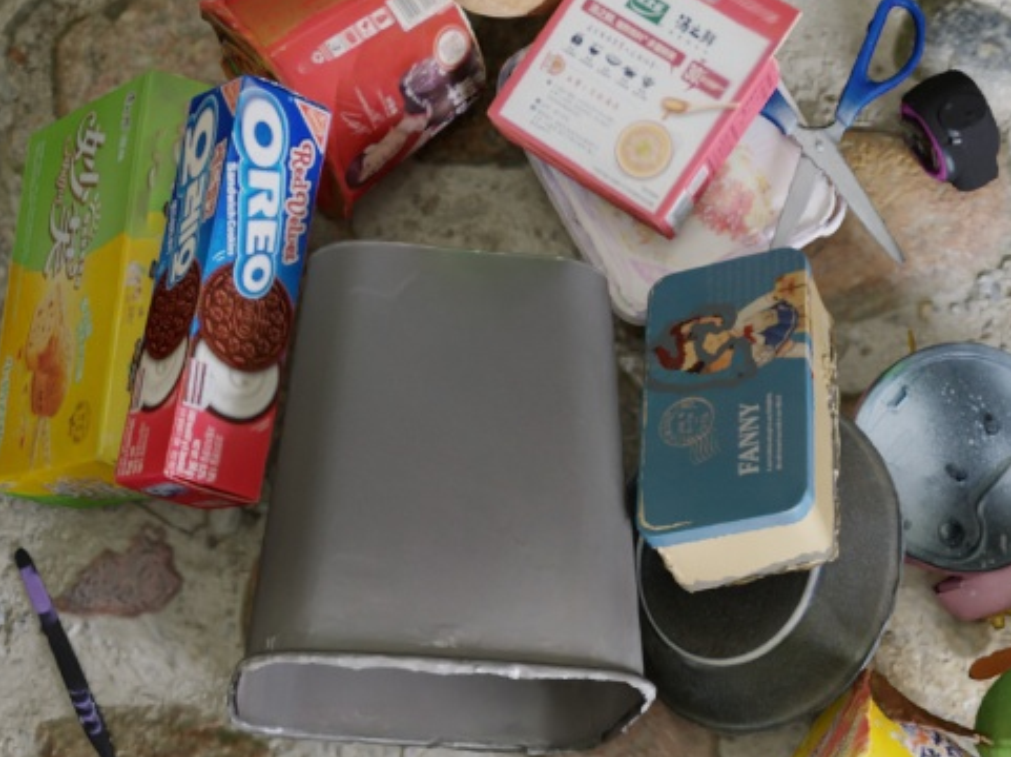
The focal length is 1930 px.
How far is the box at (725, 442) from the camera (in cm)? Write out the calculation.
Endpoints: (743, 256), (740, 583)
Actual span ≈ 15.9 cm
Span in pixels = √((743 − 740)² + (583 − 256)²) = 327 px
Distance = focal length × actual span ÷ span in pixels = 1930 × 15.9 ÷ 327 = 93.8 cm
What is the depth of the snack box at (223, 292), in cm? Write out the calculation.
Endpoints: (261, 78), (179, 502)
Actual span ≈ 21.2 cm
Span in pixels = √((261 − 179)² + (502 − 78)²) = 432 px
Distance = focal length × actual span ÷ span in pixels = 1930 × 21.2 ÷ 432 = 94.7 cm
